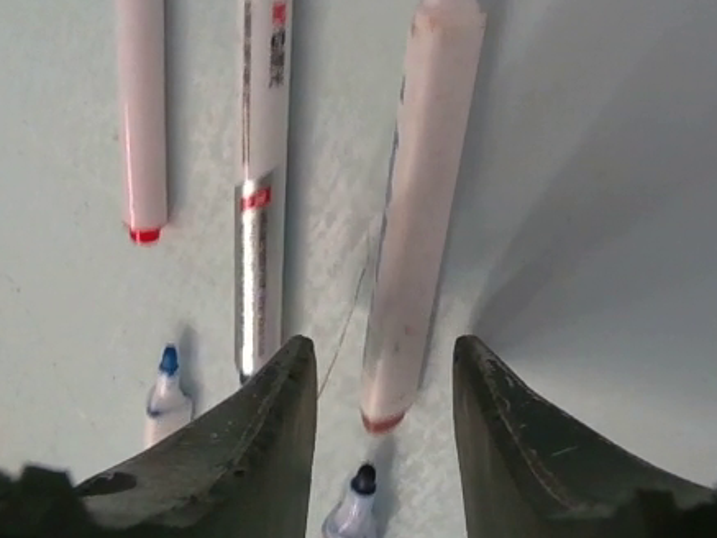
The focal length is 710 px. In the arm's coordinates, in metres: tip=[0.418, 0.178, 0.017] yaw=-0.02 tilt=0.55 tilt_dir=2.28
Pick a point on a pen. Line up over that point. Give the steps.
Pen: at (424, 164)
Going straight down, the gripper lands at: (382, 348)
Offset right in the picture ≈ 0.008 m
Offset up in the picture ≈ 0.042 m
Picture right, in the arm's axes = (cos(yaw), sin(yaw)) = (cos(-0.02), sin(-0.02)) = (1.000, -0.020)
Picture up, in the arm's axes = (-sin(yaw), cos(yaw)) = (0.020, 1.000)
Move = offset right × picture right + offset up × picture up = 0.008 × (1.000, -0.020) + 0.042 × (0.020, 1.000) = (0.009, 0.042) m
New position = tip + move = (0.418, 0.178) + (0.009, 0.042) = (0.427, 0.220) m
Distance to move = √(0.009² + 0.042²) = 0.043 m
Lined up before moving (within 0.02 m)? 0.043 ≥ 0.02, so no
